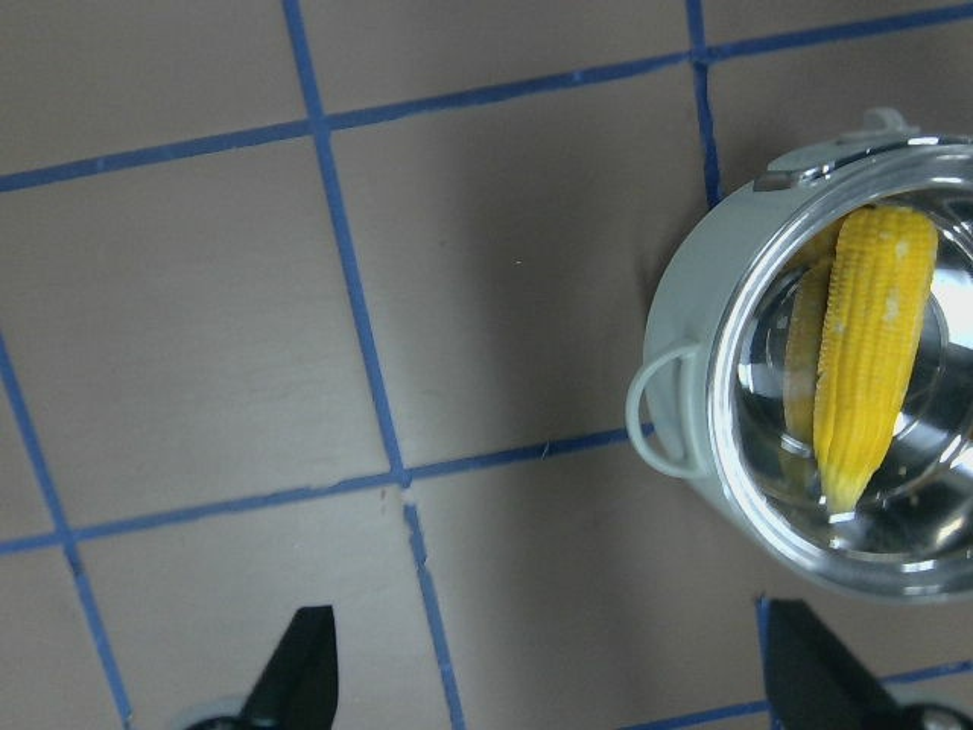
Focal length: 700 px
<question>How much do the fingers need to go left or right to get in line with the corn seen at (884, 266)?
A: 20.5 cm to the right
B: 20.5 cm to the left</question>
<answer>A</answer>
<question>What is the depth value of the corn seen at (884, 266)?
A: 21.6 cm
B: 38.9 cm
C: 125.7 cm
D: 69.9 cm</question>
<answer>B</answer>
<question>camera view, up or down, to get the fingers pointed at the corn seen at (884, 266)
A: down
B: up</question>
<answer>B</answer>
